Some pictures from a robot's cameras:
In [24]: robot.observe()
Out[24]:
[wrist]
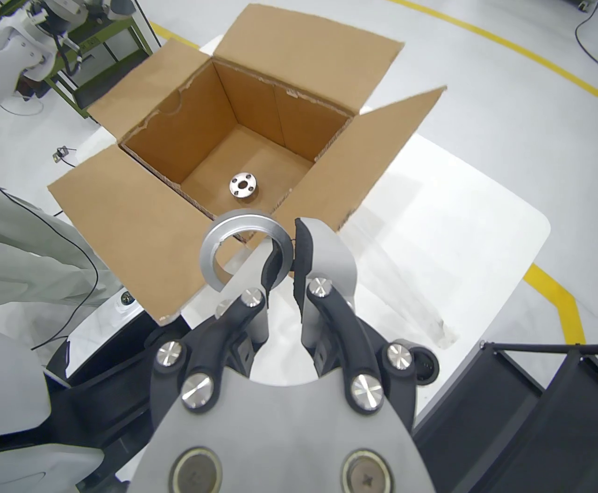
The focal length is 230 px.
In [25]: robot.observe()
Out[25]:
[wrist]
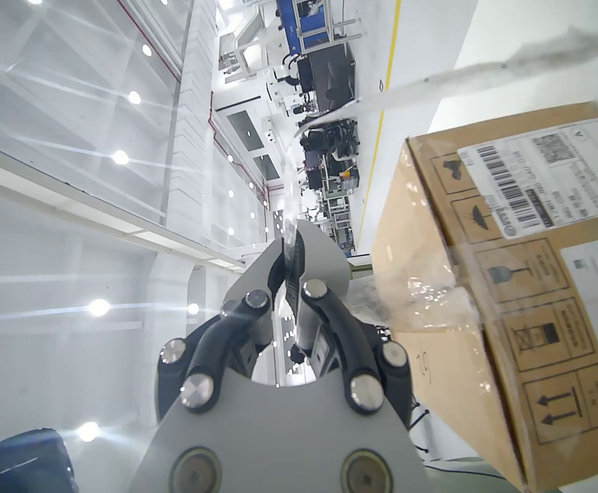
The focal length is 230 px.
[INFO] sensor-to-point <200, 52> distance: 185.9 inches
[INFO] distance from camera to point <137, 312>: 144.0 inches
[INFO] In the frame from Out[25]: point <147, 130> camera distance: 158.1 inches
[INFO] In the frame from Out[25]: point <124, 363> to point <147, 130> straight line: 158.1 inches
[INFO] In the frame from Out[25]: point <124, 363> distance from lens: 131.0 inches
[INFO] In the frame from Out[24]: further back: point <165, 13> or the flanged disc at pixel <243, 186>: Point <165, 13>
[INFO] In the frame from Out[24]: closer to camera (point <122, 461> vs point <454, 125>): Point <122, 461>
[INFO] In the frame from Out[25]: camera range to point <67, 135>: 112.1 inches
